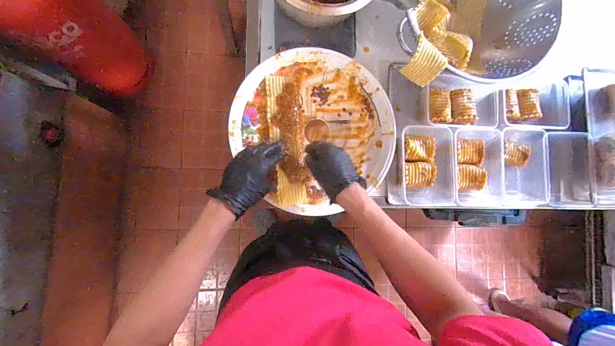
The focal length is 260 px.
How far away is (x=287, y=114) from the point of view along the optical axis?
1.851 ft

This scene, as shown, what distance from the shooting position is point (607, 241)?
4.326ft

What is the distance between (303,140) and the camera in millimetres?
578

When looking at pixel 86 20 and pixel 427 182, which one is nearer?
pixel 427 182

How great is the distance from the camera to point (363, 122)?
1.957 feet

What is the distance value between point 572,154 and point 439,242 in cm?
95.0

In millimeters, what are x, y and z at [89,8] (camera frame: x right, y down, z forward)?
(-731, -551, 881)

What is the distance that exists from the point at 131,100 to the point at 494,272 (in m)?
2.080

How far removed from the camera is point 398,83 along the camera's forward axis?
610 millimetres

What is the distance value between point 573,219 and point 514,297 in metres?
0.529

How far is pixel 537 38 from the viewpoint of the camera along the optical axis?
571 millimetres

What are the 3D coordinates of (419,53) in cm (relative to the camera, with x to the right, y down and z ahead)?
(20.9, -22.3, 49.1)

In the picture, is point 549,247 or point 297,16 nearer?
point 297,16

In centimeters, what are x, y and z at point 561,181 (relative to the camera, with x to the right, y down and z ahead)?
(63.7, 2.1, 66.0)

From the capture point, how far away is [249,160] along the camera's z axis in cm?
49.9

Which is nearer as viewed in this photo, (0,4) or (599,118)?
(599,118)

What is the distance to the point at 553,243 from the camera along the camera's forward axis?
149.0 centimetres

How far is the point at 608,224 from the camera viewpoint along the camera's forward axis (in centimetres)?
131.1

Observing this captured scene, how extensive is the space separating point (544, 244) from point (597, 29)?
1.142 m

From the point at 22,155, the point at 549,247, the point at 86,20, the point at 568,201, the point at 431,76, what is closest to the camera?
the point at 431,76

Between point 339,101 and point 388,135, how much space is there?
13.6cm

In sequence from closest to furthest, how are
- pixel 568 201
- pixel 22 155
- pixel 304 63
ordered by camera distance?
pixel 304 63
pixel 568 201
pixel 22 155

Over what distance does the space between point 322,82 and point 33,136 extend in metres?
0.866
